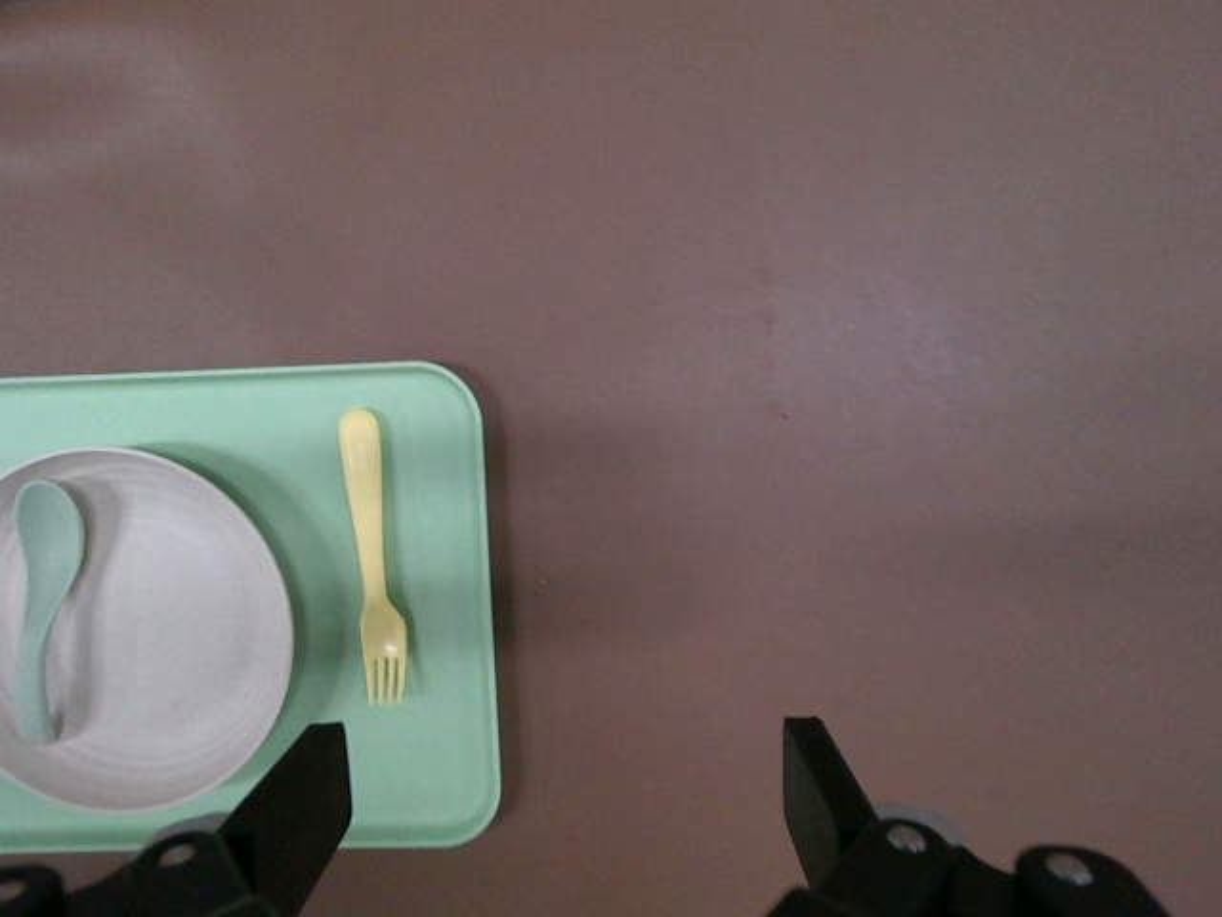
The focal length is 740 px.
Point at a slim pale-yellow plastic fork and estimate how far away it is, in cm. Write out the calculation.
Pixel: (384, 629)
Endpoints: (359, 409), (391, 701)
Size in pixels = √((391 - 359)² + (701 - 409)²) = 294 px
Actual size ≈ 16.2 cm
Distance = focal length · actual size / size in pixels = 740 · 16.2 / 294 = 40.8 cm
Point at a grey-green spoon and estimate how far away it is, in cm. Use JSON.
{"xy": [48, 516], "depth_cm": 38.9}
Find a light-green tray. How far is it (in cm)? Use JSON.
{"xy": [252, 428], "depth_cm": 40.2}
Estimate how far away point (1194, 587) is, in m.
0.391
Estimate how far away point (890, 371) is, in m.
0.389
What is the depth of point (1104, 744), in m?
0.399
